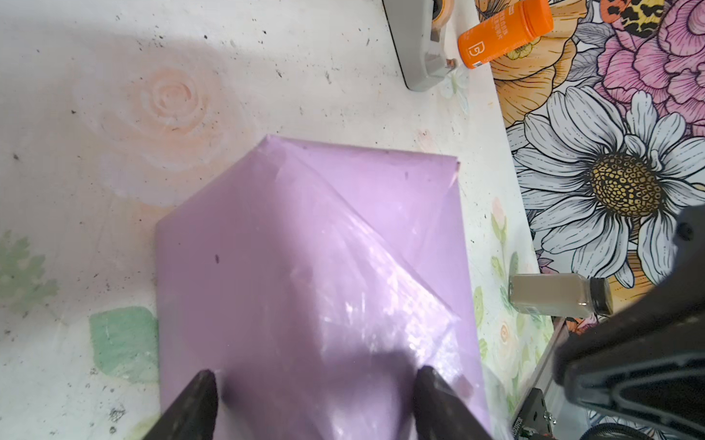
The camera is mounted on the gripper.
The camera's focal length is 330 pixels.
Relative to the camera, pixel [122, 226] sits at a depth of 6.1 inches.
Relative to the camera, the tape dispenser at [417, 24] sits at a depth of 13.8 inches.
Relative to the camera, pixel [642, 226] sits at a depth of 22.9 inches.
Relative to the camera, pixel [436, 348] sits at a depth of 4.1 inches.
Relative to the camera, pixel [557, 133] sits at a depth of 24.5 inches.
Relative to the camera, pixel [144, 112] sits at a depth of 6.6 inches.
